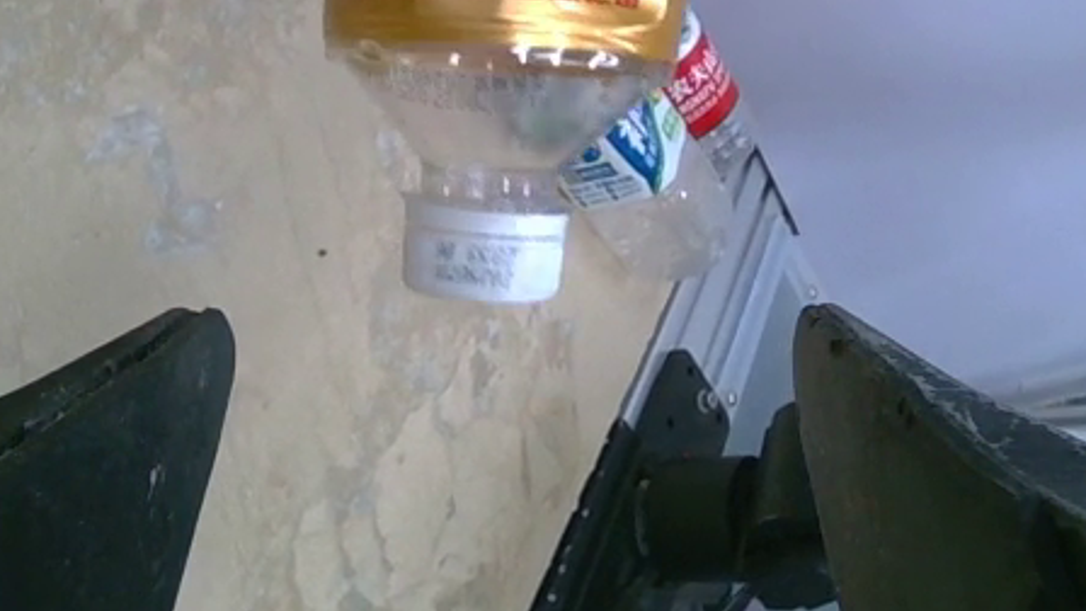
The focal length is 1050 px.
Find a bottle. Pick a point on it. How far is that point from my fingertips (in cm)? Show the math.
Where the fingertips would meet: pixel (508, 325), depth ≈ 14.8 cm
Bottle: pixel (641, 183), depth ≈ 53.5 cm
Forward = object depth - fingertip depth = 53.5 - 14.8 = 38.7 cm
Right of the fingertips ≈ 4.9 cm
Down from the fingertips ≈ -1.0 cm
Straight-line distance = sqrt(forward^2 + right^2 + down^2) = sqrt(38.7^2 + 4.9^2 + (-1.0)^2) = 39.0 cm
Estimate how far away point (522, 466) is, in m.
0.501
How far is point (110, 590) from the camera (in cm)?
10.8
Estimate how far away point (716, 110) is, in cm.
60.7
